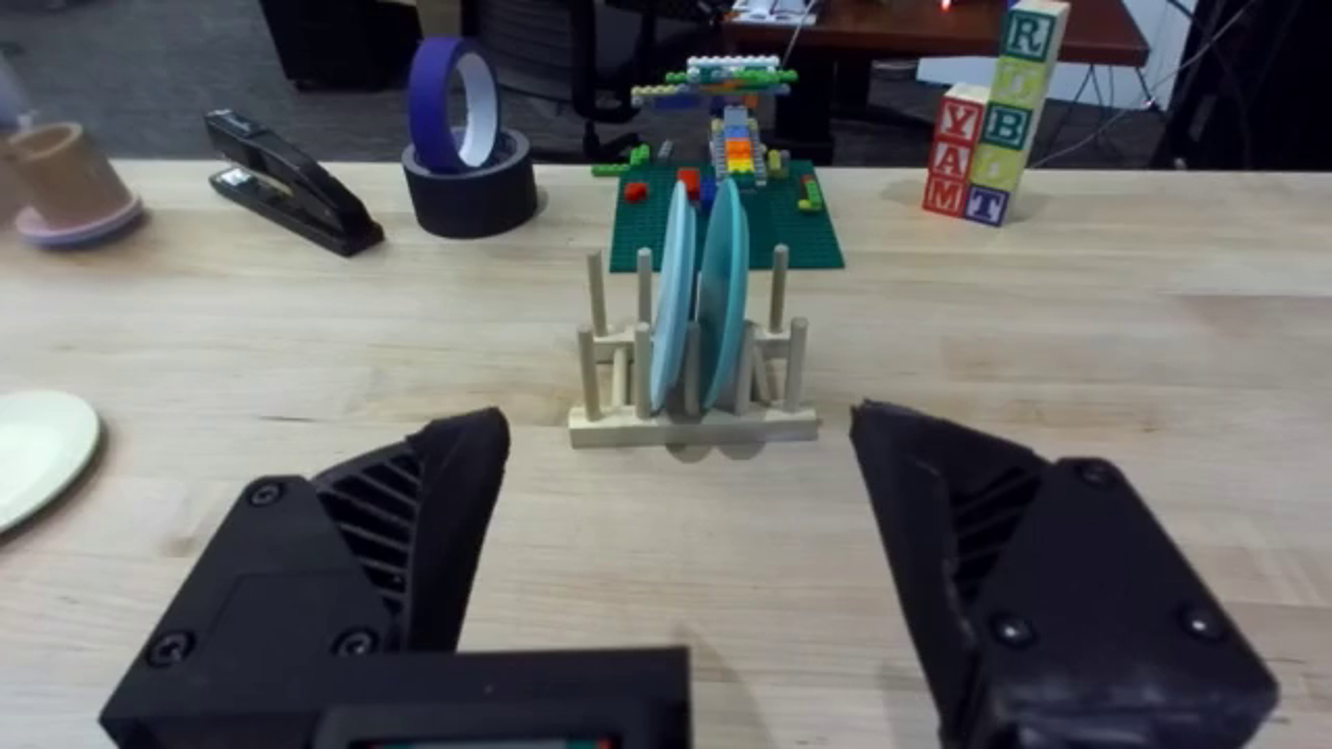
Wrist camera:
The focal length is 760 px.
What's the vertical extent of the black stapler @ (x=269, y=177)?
It's 2.4 inches tall.
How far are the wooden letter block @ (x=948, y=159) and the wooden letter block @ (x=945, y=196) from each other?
My estimate is 1.1 inches.
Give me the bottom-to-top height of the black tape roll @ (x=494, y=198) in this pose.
It stands 1.9 inches high.
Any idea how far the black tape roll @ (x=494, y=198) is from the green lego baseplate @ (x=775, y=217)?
The distance is about 8.1 inches.
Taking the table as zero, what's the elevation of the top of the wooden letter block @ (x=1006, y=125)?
Its top is 3.3 inches up.
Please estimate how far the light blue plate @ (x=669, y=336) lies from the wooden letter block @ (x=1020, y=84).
That's roughly 12.9 inches.
